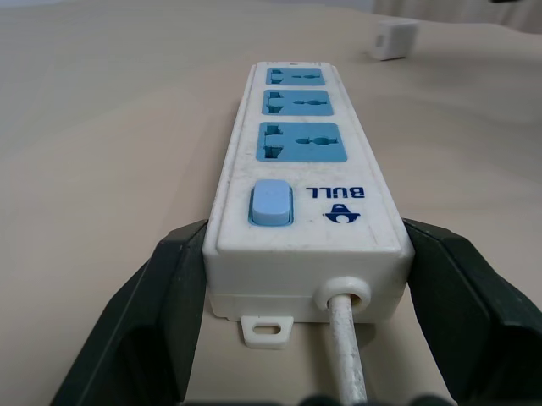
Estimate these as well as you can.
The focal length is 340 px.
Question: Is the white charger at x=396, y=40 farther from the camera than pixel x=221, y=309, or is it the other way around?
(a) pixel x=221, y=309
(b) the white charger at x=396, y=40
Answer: b

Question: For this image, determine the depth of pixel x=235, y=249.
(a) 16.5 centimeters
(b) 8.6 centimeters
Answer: b

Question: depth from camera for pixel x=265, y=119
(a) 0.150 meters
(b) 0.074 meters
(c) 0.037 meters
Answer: a

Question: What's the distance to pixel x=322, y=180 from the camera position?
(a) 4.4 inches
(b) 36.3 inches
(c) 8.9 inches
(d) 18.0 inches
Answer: a

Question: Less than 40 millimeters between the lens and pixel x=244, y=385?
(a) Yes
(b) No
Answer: b

